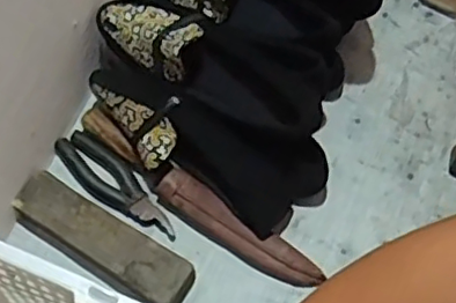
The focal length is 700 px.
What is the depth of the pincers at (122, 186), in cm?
75.7
